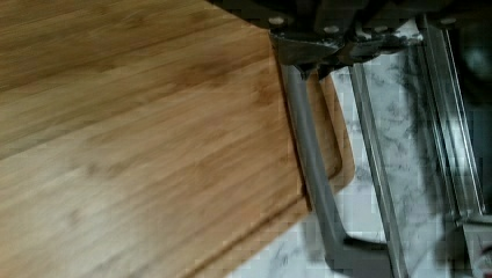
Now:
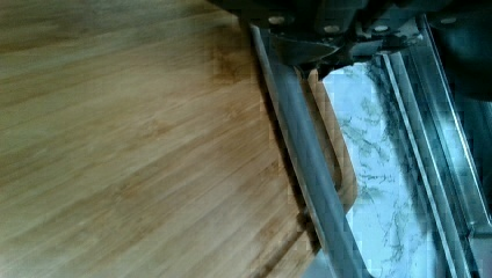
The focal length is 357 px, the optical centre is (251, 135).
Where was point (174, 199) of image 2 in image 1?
[225, 171]
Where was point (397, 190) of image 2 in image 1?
[411, 177]
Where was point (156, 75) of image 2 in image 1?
[220, 105]
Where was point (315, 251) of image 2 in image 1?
[312, 209]
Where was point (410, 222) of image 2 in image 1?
[419, 204]
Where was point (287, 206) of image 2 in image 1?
[294, 180]
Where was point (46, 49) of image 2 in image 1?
[169, 97]
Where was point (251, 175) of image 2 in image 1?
[272, 160]
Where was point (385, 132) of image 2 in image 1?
[408, 130]
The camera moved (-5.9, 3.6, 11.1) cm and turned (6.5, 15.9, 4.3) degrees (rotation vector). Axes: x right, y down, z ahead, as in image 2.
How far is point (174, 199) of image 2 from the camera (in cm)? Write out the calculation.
Match in image 1: (225, 171)
Lens distortion: small
With the camera's turn undone = (225, 171) rotated by (-6.5, -15.9, -4.3) degrees = (124, 222)
Parallax in x = 124 - 174 = -50 px
Pixels from centre = 124 - 251 = -127 px
Depth = (focal length * move right - pixels from centre * move ahead) / parallax = (357 * (-5.9) - (-127) * 11.1) / (-50) = (-2106.3 - (-1409.7)) / (-50) = -696.6 / (-50) = 13.9 cm
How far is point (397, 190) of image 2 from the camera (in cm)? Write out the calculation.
Match in image 1: (411, 177)
Lens distortion: small
With the camera's turn undone = (411, 177) rotated by (-6.5, -15.9, -4.3) degrees = (308, 206)
Parallax in x = 308 - 397 = -89 px
Pixels from centre = 308 - 251 = 57 px
Depth = (focal length * move right - pixels from centre * move ahead) / parallax = (357 * (-5.9) - 57 * 11.1) / (-89) = (-2106.3 - 632.7) / (-89) = -2739 / (-89) = 30.8 cm
